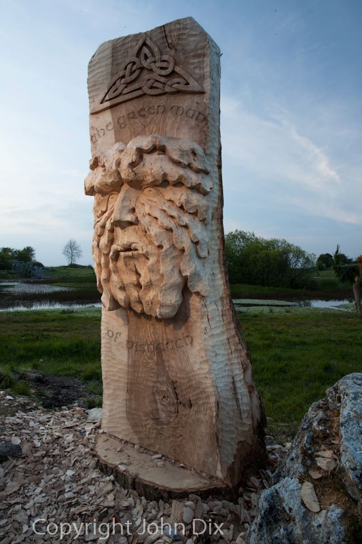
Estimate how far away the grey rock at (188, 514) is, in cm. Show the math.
Opposite edges: (189, 507), (186, 523)
True size ≈ 11.6 cm
Apparent size = sqrt((189 - 186)^2 + (523 - 507)^2) = 16 px
Focal length ≈ 380 px
Depth = focal length * true size / apparent size = 380 * 11.6 / 16 = 275.5 cm
